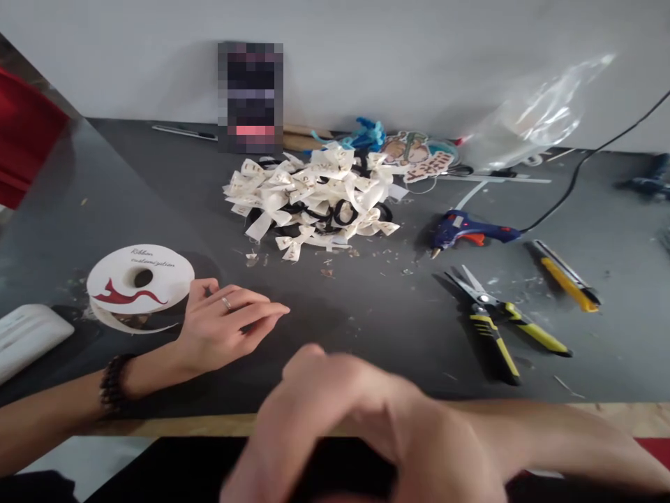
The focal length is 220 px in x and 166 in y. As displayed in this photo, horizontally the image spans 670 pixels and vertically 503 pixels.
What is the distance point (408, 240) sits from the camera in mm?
390

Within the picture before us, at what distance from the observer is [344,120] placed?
429 millimetres

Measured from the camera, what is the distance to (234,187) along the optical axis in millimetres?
305

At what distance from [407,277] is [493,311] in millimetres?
131

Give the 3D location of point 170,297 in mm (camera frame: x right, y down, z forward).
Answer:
(-198, 74, 228)

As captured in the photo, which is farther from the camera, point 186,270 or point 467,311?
point 467,311

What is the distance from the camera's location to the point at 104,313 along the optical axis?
8.27 inches

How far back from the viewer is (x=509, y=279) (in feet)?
1.360

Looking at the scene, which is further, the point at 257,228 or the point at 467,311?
the point at 467,311

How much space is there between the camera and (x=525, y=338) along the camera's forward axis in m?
0.373

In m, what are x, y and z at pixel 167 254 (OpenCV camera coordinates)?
(-0.217, 0.004, 0.247)

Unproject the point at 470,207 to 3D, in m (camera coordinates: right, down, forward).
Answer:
(0.230, -0.103, 0.460)

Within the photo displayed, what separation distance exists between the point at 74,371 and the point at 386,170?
515mm

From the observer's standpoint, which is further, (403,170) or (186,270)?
(403,170)

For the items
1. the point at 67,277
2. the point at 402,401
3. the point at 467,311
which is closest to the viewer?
the point at 402,401

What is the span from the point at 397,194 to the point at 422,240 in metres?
0.113

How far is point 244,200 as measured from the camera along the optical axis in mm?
300

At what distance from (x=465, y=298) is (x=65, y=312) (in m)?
0.548

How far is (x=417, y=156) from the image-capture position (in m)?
0.437

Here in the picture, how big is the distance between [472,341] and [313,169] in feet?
1.224

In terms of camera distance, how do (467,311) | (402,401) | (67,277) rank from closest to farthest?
(402,401), (67,277), (467,311)

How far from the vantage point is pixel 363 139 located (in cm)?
41.6

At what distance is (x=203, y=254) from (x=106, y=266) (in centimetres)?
11.7
